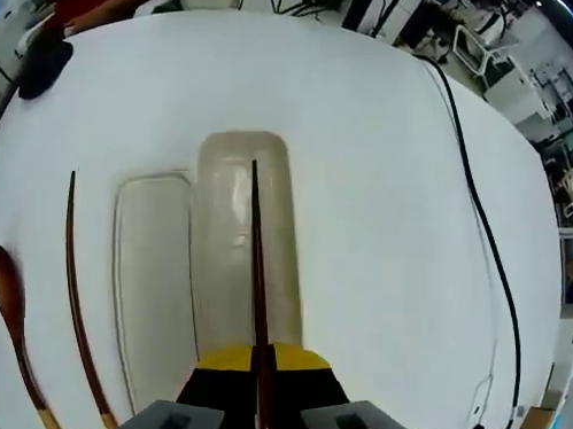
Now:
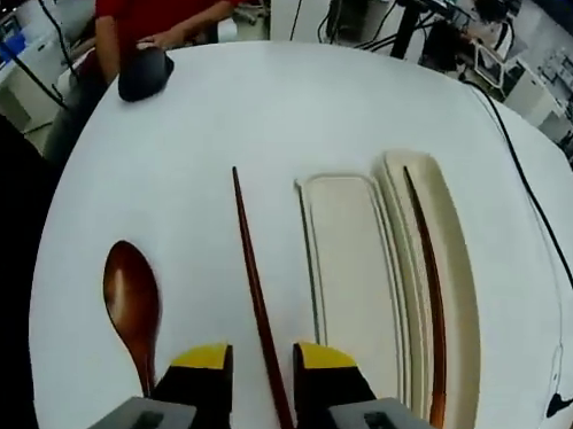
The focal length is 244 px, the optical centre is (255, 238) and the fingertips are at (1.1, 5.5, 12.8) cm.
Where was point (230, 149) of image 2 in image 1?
[84, 146]
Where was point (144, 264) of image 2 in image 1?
[10, 265]
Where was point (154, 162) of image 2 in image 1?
[29, 165]
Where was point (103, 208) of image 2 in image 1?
out of view
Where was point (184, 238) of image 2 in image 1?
[36, 239]
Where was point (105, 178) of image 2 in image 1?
[0, 179]
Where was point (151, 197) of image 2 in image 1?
[21, 201]
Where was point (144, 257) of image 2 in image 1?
[11, 259]
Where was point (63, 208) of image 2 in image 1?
out of view
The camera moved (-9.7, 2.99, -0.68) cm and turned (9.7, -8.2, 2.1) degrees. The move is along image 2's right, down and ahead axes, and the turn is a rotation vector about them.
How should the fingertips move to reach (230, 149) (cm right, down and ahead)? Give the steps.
Same point in image 1: (84, 146)
Lens distortion: too large to triangulate
Estimated depth ≈ 17.7 cm
Right of the camera ≈ -2.0 cm
Down from the camera ≈ -6.8 cm
Offset = (right, down, depth) − fingertips = (-2.0, -6.8, 17.7) − (1.1, 5.5, 12.8) = (-3.1, -12.3, 4.9) cm
Is that point where the fingertips would close? no
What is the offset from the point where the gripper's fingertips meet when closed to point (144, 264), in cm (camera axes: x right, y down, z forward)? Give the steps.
Same point in image 1: (10, 265)
Lens distortion: too large to triangulate
Estimated depth ≈ 13.3 cm
Right of the camera ≈ -6.6 cm
Down from the camera ≈ 1.6 cm
Offset = (right, down, depth) − fingertips = (-6.6, 1.6, 13.3) − (1.1, 5.5, 12.8) = (-7.7, -3.9, 0.5) cm
Is that point where the fingertips would close? no
